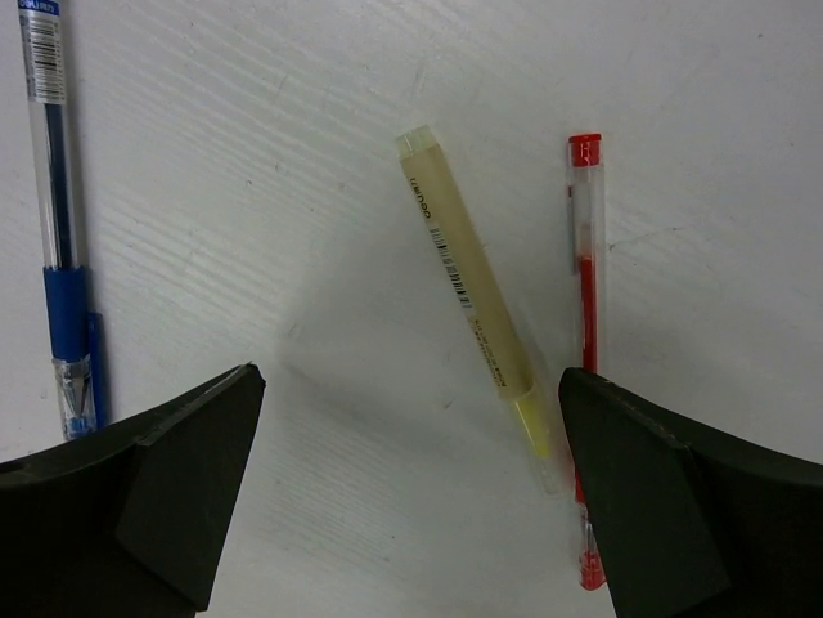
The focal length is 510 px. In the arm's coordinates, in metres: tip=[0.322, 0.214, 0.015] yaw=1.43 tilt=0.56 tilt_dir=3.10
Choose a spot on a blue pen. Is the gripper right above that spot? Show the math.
Blue pen: pixel (41, 28)
Where the gripper would land: (409, 364)
Offset right in the picture: about -0.095 m
Offset up in the picture: about 0.096 m
Picture right, in the arm's axes = (cos(yaw), sin(yaw)) = (cos(1.43), sin(1.43)) = (0.140, 0.990)
Picture up, in the arm's axes = (-sin(yaw), cos(yaw)) = (-0.990, 0.140)
Move = offset right * picture right + offset up * picture up = -0.095 * (0.140, 0.990) + 0.096 * (-0.990, 0.140) = (-0.108, -0.081) m
Goal = tip + move = (0.322, 0.214) + (-0.108, -0.081) = (0.214, 0.133) m
Length of the move = sqrt((-0.108)^2 + (-0.081)^2) = 0.135 m
Lined up (within 0.02 m)? 0.135 >= 0.02, so no
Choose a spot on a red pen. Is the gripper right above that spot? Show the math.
Red pen: pixel (587, 196)
Where the gripper would land: (409, 364)
Offset right in the picture: about 0.049 m
Offset up in the picture: about 0.051 m
Picture right, in the arm's axes = (cos(yaw), sin(yaw)) = (cos(1.43), sin(1.43)) = (0.140, 0.990)
Picture up, in the arm's axes = (-sin(yaw), cos(yaw)) = (-0.990, 0.140)
Move = offset right * picture right + offset up * picture up = 0.049 * (0.140, 0.990) + 0.051 * (-0.990, 0.140) = (-0.044, 0.056) m
Goal = tip + move = (0.322, 0.214) + (-0.044, 0.056) = (0.278, 0.270) m
Length of the move = sqrt((-0.044)^2 + 0.056^2) = 0.071 m
Lined up (within 0.02 m)? 0.071 >= 0.02, so no
